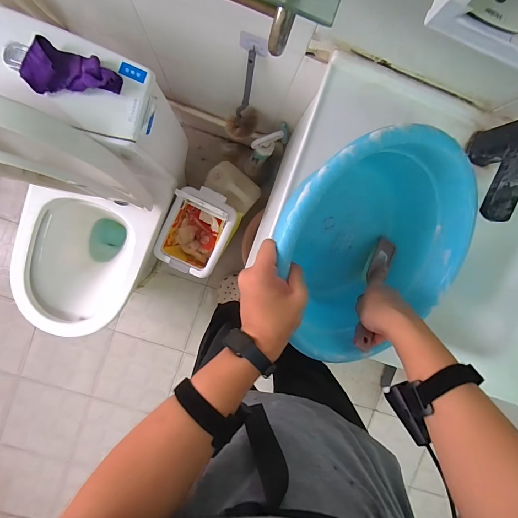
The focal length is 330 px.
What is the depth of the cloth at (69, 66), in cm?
53.9
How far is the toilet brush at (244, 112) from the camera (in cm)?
79.0
